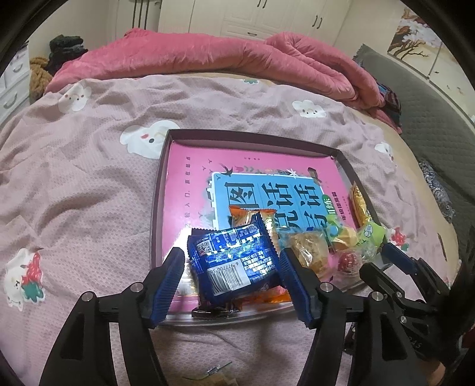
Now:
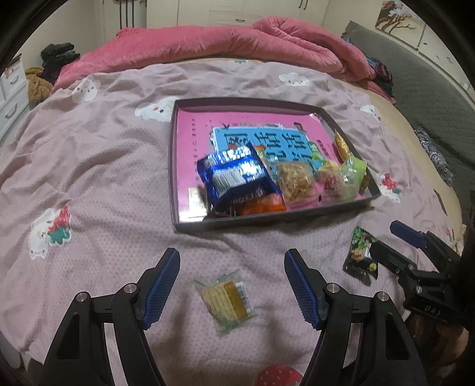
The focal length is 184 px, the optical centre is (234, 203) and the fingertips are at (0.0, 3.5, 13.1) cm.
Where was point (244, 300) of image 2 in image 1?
out of view
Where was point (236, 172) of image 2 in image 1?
[239, 266]
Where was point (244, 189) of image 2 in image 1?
[247, 289]
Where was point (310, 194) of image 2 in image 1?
[321, 275]
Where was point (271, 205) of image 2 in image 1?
[276, 296]
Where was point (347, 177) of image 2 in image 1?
[366, 256]
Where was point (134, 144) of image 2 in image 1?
[113, 188]
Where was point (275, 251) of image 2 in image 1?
[274, 341]
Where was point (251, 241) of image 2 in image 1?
[247, 334]
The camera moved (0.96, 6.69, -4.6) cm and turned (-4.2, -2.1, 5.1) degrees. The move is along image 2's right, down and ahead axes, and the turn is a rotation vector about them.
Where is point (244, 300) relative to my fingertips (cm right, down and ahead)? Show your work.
Match in image 1: out of view, so can't triangulate
Estimated depth ≈ 14.7 cm
Right of the camera ≈ 1.0 cm
Down from the camera ≈ 8.7 cm
Offset = (right, down, depth) - fingertips = (1.0, 8.7, 14.7) - (0.0, 3.5, 13.1) = (1.0, 5.2, 1.6) cm
Would closing now pinch that exact spot? no
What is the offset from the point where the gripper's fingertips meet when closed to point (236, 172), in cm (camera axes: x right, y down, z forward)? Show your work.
Match in image 1: (239, 266)
Lens distortion: small
Without the rotation = (239, 266) rotated by (4.2, 2.1, -5.1) degrees = (250, 250)
Shift in y = 250 - 172 = 78 px
Pixels from centre = 250 - 203 = 47 px
Depth = (focal length × move down - pixels from centre × move ahead) / shift = (184 × 6.69 - 47 × (-4.6)) / 78 = (1230.96 - (-216.2)) / 78 = 1447.16 / 78 = 18.6 cm
Right of the camera = (x - centre x) × depth / focal length = (236 - 234) × 18.6 / 184 = 0.2 cm
Down from the camera = (y - centre y) × depth / focal length = (172 - 203) × 18.6 / 184 = -3.1 cm
Offset = (right, down, depth) - fingertips = (0.2, -3.1, 18.6) - (0.0, 3.5, 13.1) = (0.2, -6.6, 5.5) cm
Would closing now pinch that exact spot? no
